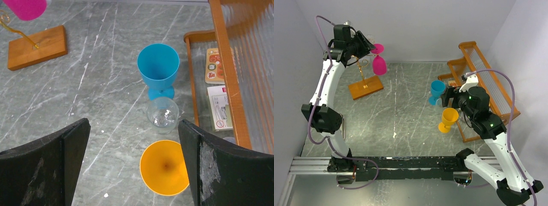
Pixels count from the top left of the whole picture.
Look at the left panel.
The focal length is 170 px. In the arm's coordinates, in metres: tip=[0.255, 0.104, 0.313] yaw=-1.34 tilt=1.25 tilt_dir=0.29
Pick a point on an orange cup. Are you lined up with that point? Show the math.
Orange cup: pixel (165, 167)
Spot straight below the gripper: (151, 141)
Offset right in the image ≈ 0.018 m
Offset up in the image ≈ -0.041 m
Image right, in the arm's axes = (cos(yaw), sin(yaw)) = (cos(-1.34), sin(-1.34)) = (0.229, -0.973)
Image up, in the arm's axes = (-sin(yaw), cos(yaw)) = (0.973, 0.229)
Move = offset right × image right + offset up × image up = 0.018 × (0.229, -0.973) + (-0.041) × (0.973, 0.229) = (-0.036, -0.027) m
Target = tip + move = (0.255, 0.104) + (-0.036, -0.027) = (0.219, 0.077) m
Distance to move = √((-0.036)² + (-0.027)²) = 0.045 m
Lined up (within 0.02 m)? 0.045 ≥ 0.02, so no
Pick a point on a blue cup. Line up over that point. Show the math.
Blue cup: pixel (158, 64)
Spot straight below the gripper: (151, 141)
Offset right in the image ≈ 0.014 m
Offset up in the image ≈ 0.183 m
Image right, in the arm's axes = (cos(yaw), sin(yaw)) = (cos(-1.34), sin(-1.34)) = (0.229, -0.973)
Image up, in the arm's axes = (-sin(yaw), cos(yaw)) = (0.973, 0.229)
Move = offset right × image right + offset up × image up = 0.014 × (0.229, -0.973) + 0.183 × (0.973, 0.229) = (0.181, 0.028) m
Target = tip + move = (0.255, 0.104) + (0.181, 0.028) = (0.436, 0.132) m
Distance to move = √(0.181² + 0.028²) = 0.183 m
Lined up before moving (within 0.02 m)? 0.183 ≥ 0.02, so no
